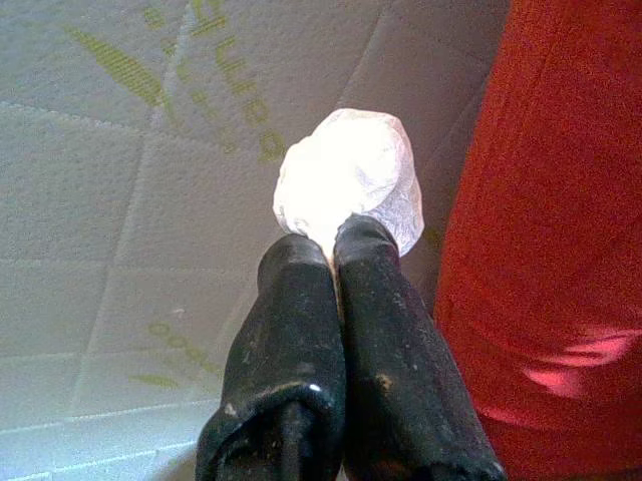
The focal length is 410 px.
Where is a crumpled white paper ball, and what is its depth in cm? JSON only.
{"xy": [349, 180], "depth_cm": 9.8}
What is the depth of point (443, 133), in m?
0.275
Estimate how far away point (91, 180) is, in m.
0.222
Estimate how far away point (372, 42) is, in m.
0.219
